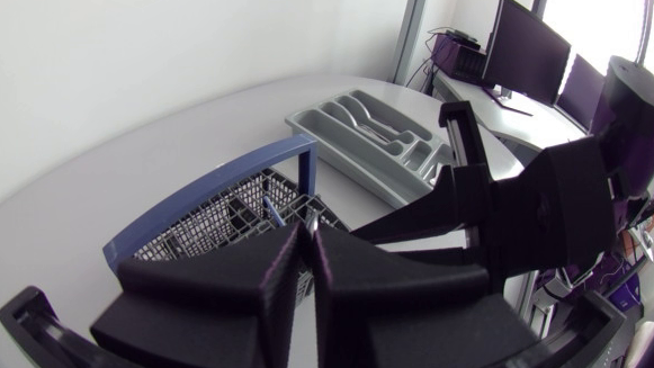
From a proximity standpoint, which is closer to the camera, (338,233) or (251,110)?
(338,233)

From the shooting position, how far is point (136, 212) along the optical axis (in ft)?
1.185

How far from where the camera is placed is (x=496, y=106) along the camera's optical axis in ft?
3.434

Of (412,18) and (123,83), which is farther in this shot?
(412,18)

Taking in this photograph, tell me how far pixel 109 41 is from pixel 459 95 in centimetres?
128.7

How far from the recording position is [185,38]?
482 mm

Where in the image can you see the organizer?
[305, 125]

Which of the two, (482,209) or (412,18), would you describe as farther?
(412,18)

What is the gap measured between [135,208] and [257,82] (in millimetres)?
549

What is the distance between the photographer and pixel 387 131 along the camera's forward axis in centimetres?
62.1

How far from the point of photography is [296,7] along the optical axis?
2.161 feet

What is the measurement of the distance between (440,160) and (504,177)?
0.237 meters

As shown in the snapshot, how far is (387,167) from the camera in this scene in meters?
0.516

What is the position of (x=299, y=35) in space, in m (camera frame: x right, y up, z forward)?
(-0.086, 0.495, 0.747)

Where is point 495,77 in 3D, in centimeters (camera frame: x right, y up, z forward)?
(83.7, 49.3, 96.8)

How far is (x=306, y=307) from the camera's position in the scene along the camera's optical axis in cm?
32.1

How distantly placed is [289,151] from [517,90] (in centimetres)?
139.1

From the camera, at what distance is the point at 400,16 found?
1.085 meters
